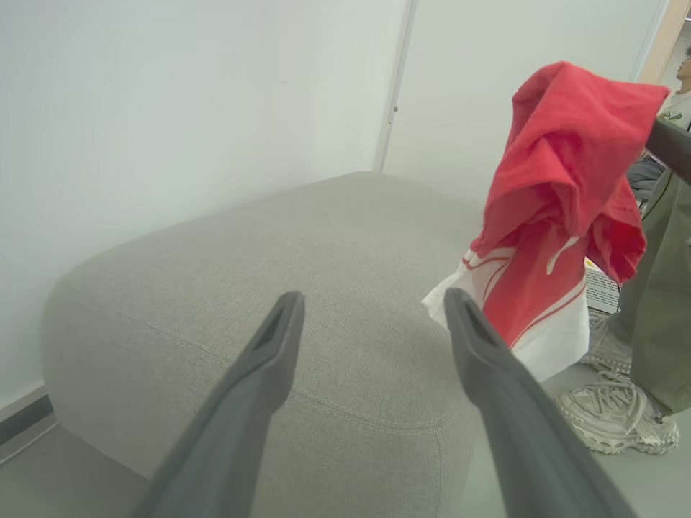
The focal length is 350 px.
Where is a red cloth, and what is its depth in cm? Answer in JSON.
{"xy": [561, 196], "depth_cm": 16.9}
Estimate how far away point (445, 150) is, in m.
1.39
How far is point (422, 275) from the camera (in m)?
0.55
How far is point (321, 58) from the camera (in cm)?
102.3
